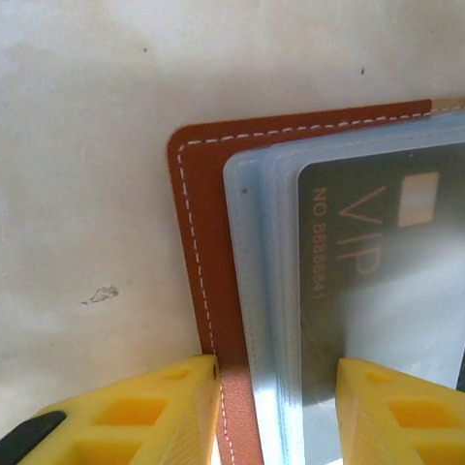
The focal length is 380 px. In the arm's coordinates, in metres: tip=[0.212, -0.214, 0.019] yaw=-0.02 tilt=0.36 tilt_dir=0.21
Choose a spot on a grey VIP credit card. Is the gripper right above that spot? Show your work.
Grey VIP credit card: at (404, 218)
Where the gripper would land: (277, 374)
Gap right in the picture ≈ 0.024 m
Gap up in the picture ≈ 0.041 m
Picture right, in the arm's axes = (cos(yaw), sin(yaw)) = (cos(-0.02), sin(-0.02)) = (1.000, -0.020)
Picture up, in the arm's axes = (-sin(yaw), cos(yaw)) = (0.020, 1.000)
Move = gap right × picture right + gap up × picture up = 0.024 × (1.000, -0.020) + 0.041 × (0.020, 1.000) = (0.025, 0.041) m
Goal = tip + move = (0.212, -0.214) + (0.025, 0.041) = (0.237, -0.173) m
Distance to move = √(0.025² + 0.041²) = 0.048 m
Lined up (within 0.02 m)? 0.048 ≥ 0.02, so no
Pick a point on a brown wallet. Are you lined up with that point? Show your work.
Brown wallet: at (200, 149)
Where the gripper would land: (277, 374)
Gap right in the picture ≈ -0.015 m
Gap up in the picture ≈ 0.056 m
Picture right, in the arm's axes = (cos(yaw), sin(yaw)) = (cos(-0.02), sin(-0.02)) = (1.000, -0.020)
Picture up, in the arm's axes = (-sin(yaw), cos(yaw)) = (0.020, 1.000)
Move = gap right × picture right + gap up × picture up = -0.015 × (1.000, -0.020) + 0.056 × (0.020, 1.000) = (-0.014, 0.056) m
Goal = tip + move = (0.212, -0.214) + (-0.014, 0.056) = (0.198, -0.158) m
Distance to move = √((-0.014)² + 0.056²) = 0.058 m
Lined up (within 0.02 m)? 0.058 ≥ 0.02, so no
